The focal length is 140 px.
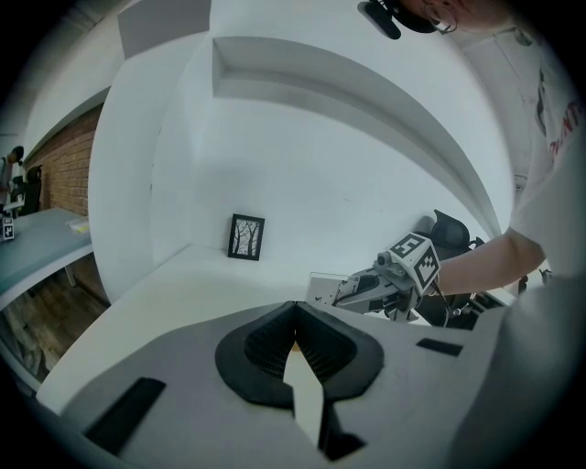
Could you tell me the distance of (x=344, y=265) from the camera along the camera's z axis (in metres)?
0.578

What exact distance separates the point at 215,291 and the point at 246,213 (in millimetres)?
276

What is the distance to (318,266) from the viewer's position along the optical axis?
1.837 ft

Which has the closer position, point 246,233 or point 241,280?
point 241,280

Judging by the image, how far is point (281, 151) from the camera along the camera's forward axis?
1.423 feet

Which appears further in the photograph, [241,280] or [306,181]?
[306,181]

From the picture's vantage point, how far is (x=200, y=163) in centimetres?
40.1

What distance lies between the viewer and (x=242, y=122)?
15.19 inches

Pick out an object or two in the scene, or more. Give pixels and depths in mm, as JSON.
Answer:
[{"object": "card", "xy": [322, 288], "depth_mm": 203}]

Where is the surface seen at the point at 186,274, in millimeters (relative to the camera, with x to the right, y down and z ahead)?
(-292, 109, 309)

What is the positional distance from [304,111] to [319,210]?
373 millimetres

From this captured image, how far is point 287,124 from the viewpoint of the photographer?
0.408 metres

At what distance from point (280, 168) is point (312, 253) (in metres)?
0.340

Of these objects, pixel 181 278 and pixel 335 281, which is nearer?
pixel 335 281

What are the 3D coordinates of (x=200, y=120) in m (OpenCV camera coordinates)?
(-0.312, -0.379, 0.329)

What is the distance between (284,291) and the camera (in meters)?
0.377

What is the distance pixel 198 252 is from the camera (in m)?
0.423

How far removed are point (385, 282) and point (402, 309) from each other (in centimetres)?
5.9
